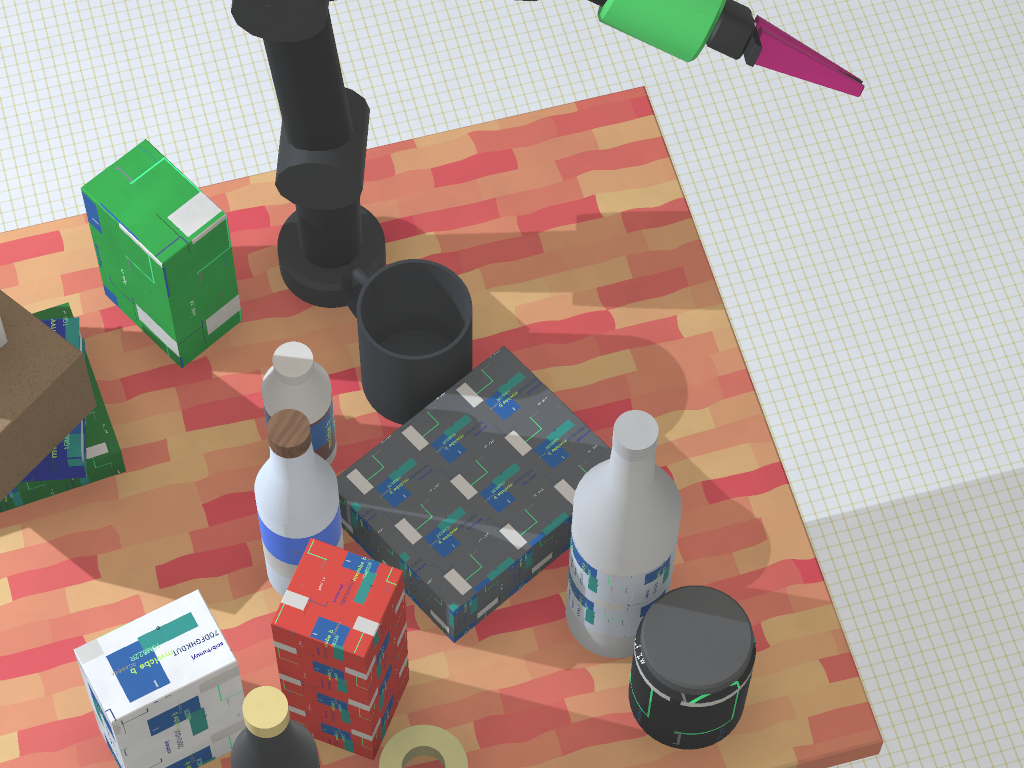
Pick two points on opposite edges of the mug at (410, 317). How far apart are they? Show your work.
Physical size ~ 11.1 cm
Edge pixels: (398, 261), (429, 402)
Size in the image = sqrt((429 - 398)**2 + (402 - 261)**2) = 144 px
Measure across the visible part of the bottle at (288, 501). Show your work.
Physical size ~ 5.8 cm
Edge pixels: (257, 506), (338, 495)
Size in the image = sqrt((338 - 257)**2 + (506 - 495)**2) = 82 px
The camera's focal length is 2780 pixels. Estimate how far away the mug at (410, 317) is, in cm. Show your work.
Distance = focal length * physical size / size in the image = 2780 * 11.1 / 144 = 214.3 cm
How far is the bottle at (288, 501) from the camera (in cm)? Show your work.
Distance = focal length * physical size / size in the image = 2780 * 5.8 / 82 = 196.6 cm
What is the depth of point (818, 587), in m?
2.124
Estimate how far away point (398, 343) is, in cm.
221.6
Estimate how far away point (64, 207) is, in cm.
308.3
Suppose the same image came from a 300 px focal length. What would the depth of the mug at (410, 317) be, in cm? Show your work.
Distance = focal length * physical size / size in the image = 300 * 11.1 / 144 = 23.1 cm
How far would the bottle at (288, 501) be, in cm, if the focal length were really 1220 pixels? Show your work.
Distance = focal length * physical size / size in the image = 1220 * 5.8 / 82 = 86.3 cm
